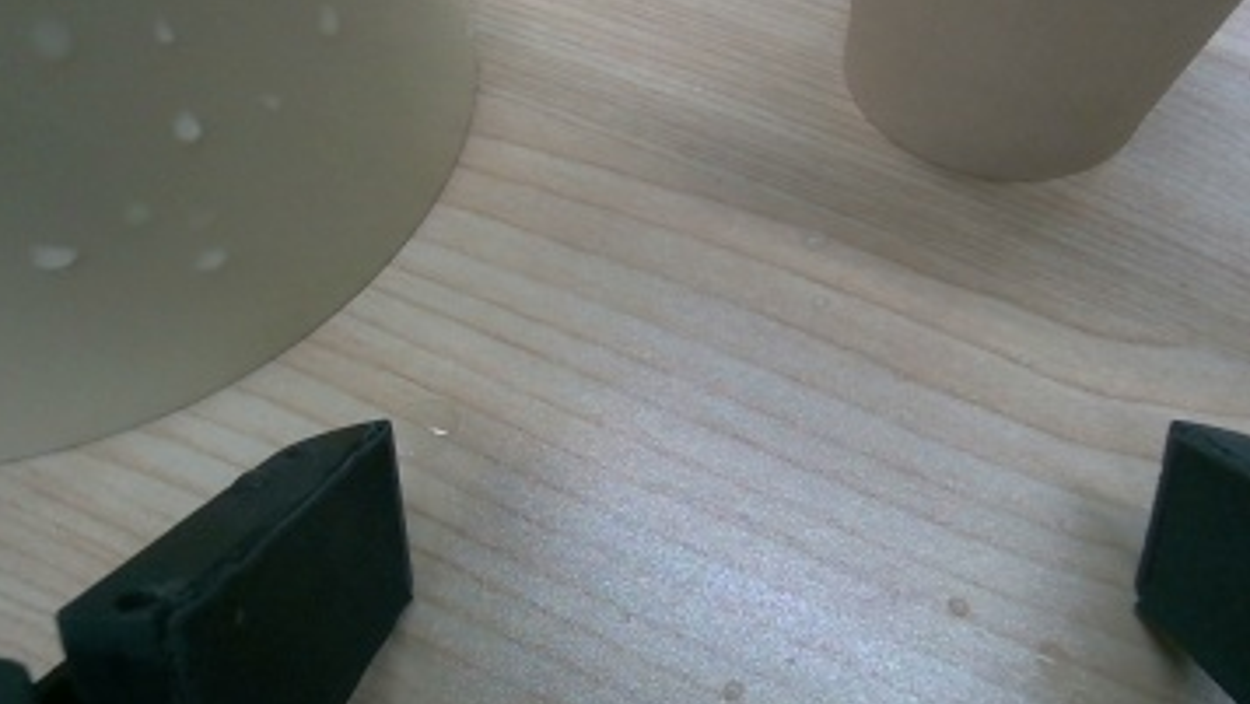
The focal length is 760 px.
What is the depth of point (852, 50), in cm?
13.0
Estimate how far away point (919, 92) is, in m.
0.118
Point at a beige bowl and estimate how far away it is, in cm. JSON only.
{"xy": [176, 190], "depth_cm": 8.3}
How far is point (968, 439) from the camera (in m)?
0.106
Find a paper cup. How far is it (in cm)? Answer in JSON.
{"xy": [1024, 68], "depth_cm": 10.5}
